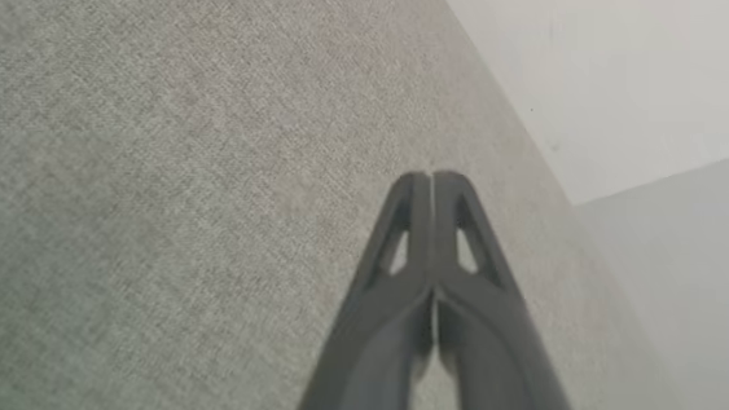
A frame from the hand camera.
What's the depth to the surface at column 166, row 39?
About 20 cm from the camera.
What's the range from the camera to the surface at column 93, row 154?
17 cm or so.
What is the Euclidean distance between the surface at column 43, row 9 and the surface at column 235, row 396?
Around 12 cm.
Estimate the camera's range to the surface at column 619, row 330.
Approximately 51 cm.
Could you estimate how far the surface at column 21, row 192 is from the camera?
16 cm.
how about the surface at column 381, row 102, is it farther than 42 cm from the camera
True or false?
false
